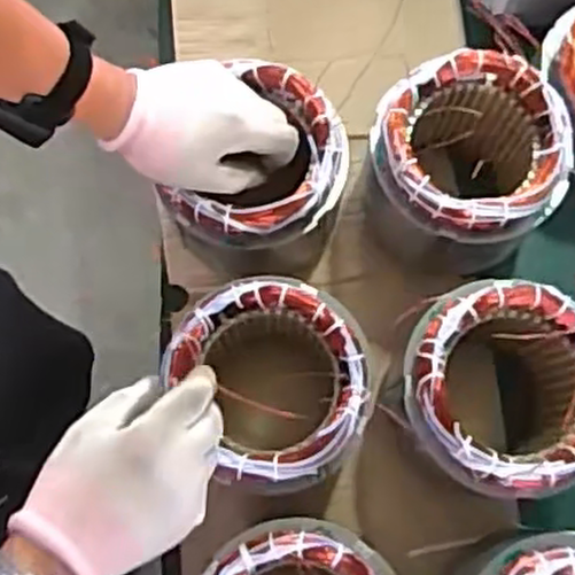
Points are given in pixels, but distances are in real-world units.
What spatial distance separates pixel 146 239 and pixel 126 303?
0.453 feet

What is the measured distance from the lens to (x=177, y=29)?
0.83m

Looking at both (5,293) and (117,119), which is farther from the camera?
(5,293)

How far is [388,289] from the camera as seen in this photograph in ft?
2.54

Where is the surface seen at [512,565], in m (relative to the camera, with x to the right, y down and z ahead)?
(0.149, 0.183, 0.577)

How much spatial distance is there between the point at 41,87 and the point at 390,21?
0.41m

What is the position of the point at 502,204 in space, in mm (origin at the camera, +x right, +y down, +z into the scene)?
(159, -62, 622)

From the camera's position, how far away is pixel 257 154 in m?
0.62

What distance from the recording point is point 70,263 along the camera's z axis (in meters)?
1.69

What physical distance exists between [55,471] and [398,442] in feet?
1.17

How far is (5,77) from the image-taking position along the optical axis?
0.51 m

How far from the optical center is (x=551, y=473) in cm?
58.3

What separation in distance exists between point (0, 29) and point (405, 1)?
0.47 meters

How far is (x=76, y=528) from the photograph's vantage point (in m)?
0.48

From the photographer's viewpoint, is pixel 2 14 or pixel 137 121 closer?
pixel 2 14

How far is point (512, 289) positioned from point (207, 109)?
257mm

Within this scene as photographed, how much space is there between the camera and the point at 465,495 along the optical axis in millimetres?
740

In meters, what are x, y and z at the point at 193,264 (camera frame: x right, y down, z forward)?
(-0.088, -0.022, 0.776)

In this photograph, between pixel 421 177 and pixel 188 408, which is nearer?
pixel 188 408

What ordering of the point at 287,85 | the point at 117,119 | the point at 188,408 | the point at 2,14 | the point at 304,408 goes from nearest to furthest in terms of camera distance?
the point at 2,14, the point at 188,408, the point at 117,119, the point at 287,85, the point at 304,408

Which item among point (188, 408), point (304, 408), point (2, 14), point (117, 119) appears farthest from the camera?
point (304, 408)

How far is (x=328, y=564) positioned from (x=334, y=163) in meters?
0.29

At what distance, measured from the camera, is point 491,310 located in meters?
0.62
